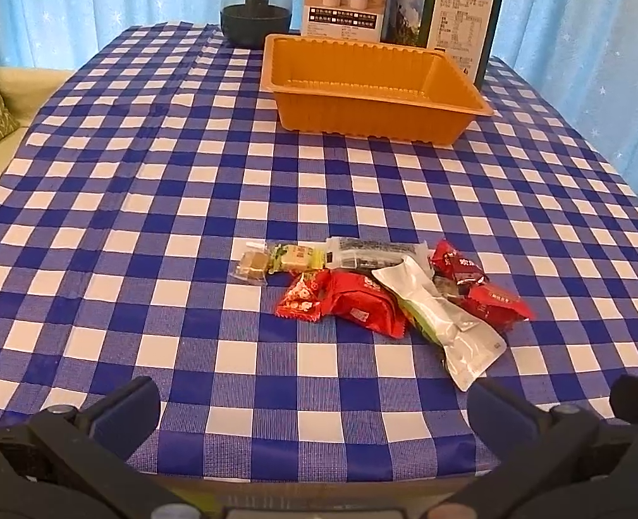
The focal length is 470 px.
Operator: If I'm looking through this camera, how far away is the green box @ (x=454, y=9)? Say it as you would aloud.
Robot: Sixty-two centimetres
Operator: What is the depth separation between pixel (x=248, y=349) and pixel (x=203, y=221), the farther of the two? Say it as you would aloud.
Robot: Nine centimetres
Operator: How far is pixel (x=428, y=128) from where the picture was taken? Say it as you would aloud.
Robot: Fifty-five centimetres
